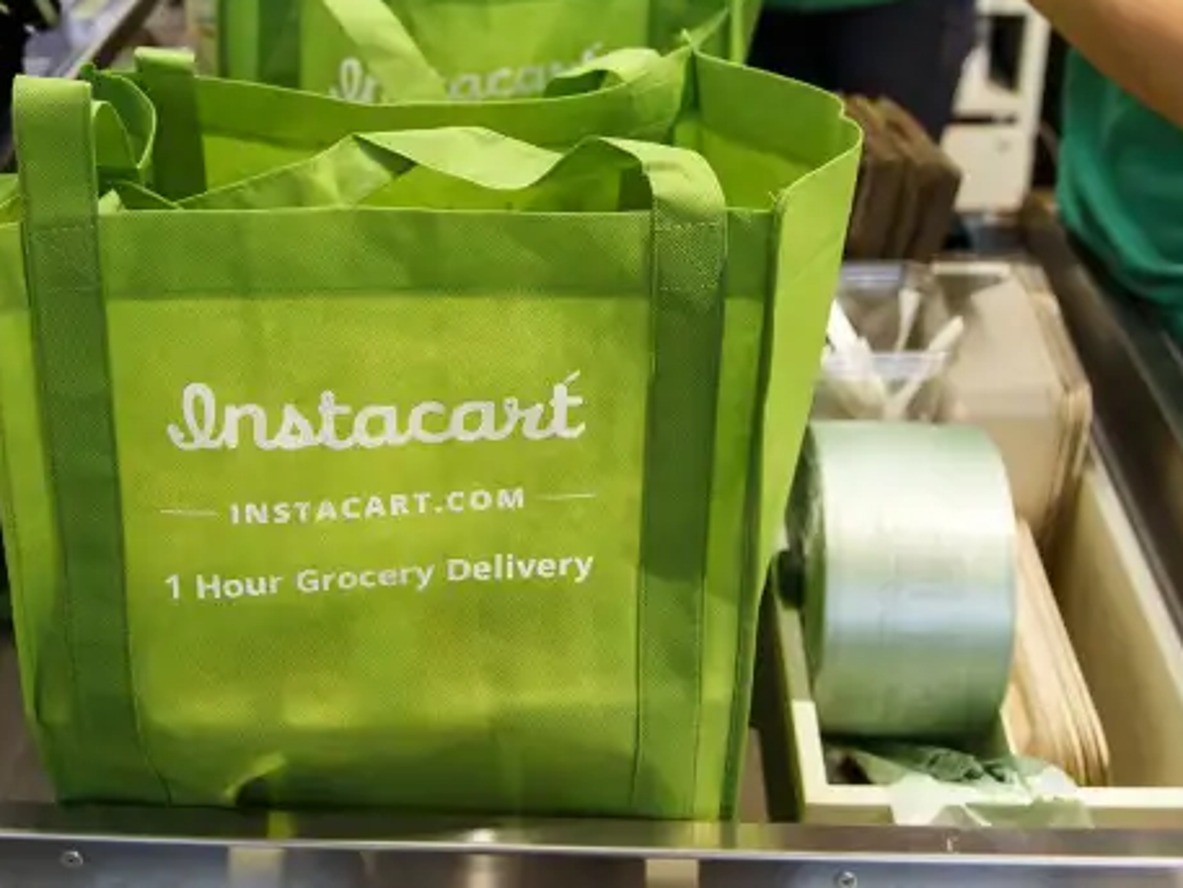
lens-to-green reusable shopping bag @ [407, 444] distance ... 115.3 cm
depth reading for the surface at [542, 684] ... 120.0 cm
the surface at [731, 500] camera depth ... 117.7 cm
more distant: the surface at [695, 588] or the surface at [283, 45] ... the surface at [283, 45]
